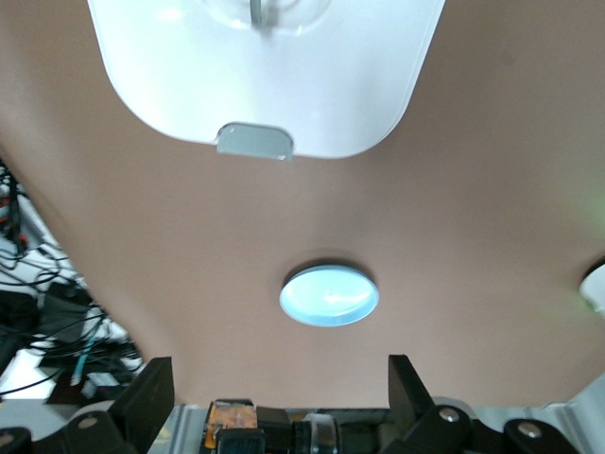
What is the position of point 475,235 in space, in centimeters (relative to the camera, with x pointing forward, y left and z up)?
(60.3, -28.2, -1.2)

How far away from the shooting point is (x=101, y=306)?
0.78 m

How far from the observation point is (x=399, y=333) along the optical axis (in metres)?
0.83

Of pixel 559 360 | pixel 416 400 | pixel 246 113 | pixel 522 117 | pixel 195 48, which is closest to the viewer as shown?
pixel 416 400

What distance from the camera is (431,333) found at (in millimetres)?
823

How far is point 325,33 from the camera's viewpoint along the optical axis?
0.26m

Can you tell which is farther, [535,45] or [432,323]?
[432,323]

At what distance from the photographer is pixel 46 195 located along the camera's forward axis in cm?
56.7

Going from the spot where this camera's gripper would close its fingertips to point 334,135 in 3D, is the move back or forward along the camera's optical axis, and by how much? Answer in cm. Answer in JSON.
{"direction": "forward", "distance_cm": 14.9}

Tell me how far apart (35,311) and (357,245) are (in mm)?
708

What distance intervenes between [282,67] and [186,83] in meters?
0.08

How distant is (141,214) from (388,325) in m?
0.55

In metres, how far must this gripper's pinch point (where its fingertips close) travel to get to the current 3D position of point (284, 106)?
0.20

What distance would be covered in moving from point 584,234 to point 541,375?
55.2 cm

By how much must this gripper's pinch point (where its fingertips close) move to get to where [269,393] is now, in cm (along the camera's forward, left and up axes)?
(92.7, 9.3, -43.5)

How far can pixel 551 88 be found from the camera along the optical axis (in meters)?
0.43

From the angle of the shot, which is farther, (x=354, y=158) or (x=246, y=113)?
(x=354, y=158)

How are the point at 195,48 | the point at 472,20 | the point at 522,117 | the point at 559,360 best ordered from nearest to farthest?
the point at 195,48 < the point at 472,20 < the point at 522,117 < the point at 559,360

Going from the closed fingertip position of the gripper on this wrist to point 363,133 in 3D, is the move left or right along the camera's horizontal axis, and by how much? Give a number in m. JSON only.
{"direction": "right", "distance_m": 0.061}

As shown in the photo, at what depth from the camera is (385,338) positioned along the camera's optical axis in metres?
0.84

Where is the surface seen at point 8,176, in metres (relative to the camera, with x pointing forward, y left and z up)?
(0.545, 0.446, 0.078)

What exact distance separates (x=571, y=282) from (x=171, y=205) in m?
0.74

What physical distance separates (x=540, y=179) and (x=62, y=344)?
1.00 m

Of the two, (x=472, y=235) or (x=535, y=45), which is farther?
(x=472, y=235)

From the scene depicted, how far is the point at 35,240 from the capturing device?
62.7 centimetres

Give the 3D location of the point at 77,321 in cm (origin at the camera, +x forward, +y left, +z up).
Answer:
(79.0, 49.6, -20.2)

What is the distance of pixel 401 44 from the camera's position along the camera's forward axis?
0.853 ft
